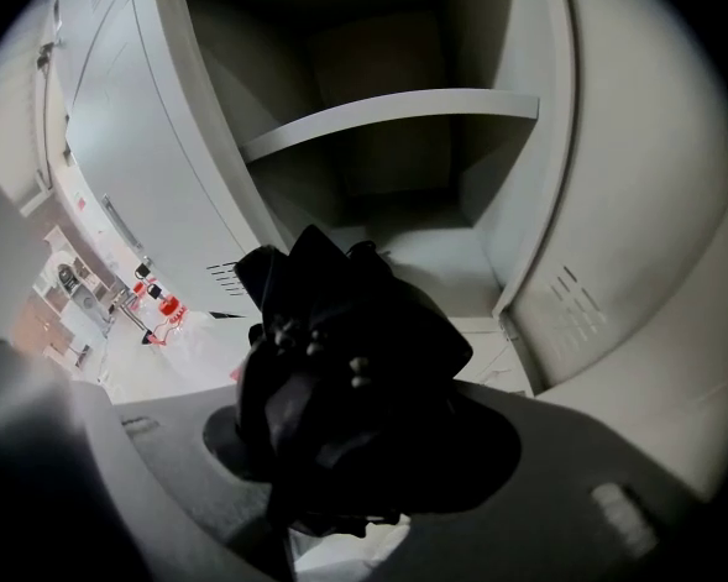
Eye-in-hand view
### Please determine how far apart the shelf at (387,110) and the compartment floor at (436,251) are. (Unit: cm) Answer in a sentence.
The vector from the shelf at (387,110) to the compartment floor at (436,251) has a length of 23.0 cm.

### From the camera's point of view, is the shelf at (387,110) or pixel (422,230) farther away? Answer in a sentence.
Measured from the camera, the farther of pixel (422,230) and the shelf at (387,110) is pixel (422,230).

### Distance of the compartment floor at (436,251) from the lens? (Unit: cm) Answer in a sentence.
The range from the camera to the compartment floor at (436,251) is 30.3 cm.

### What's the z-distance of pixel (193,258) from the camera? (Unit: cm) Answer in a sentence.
Pixel (193,258) is at a depth of 19.6 cm.

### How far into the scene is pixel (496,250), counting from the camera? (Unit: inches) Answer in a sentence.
The camera sees pixel (496,250) at a depth of 9.3 in.

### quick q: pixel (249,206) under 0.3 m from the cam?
yes

